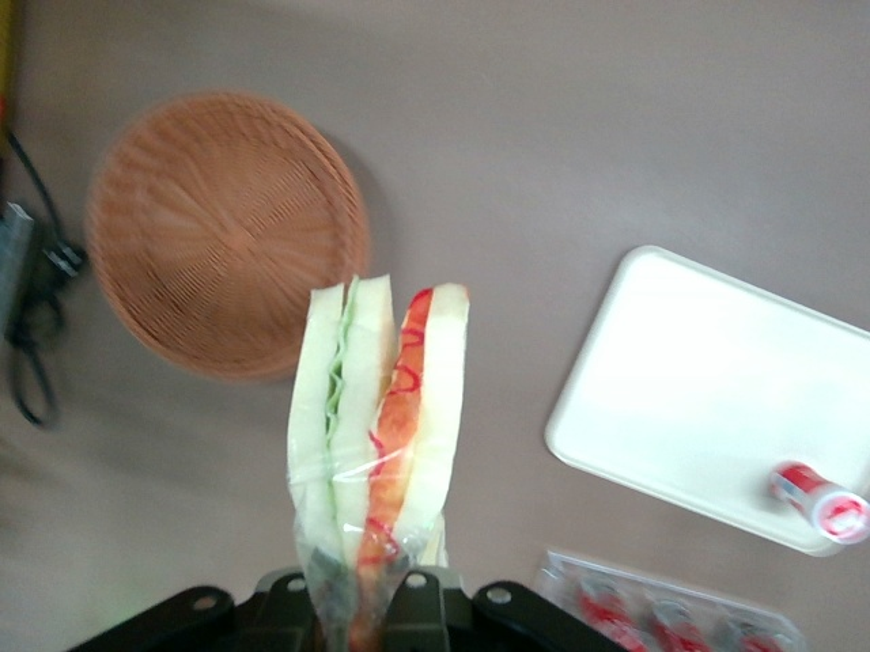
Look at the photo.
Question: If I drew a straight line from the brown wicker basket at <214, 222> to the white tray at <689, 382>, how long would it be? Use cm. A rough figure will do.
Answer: Around 56 cm

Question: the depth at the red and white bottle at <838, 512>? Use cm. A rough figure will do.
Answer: Around 53 cm

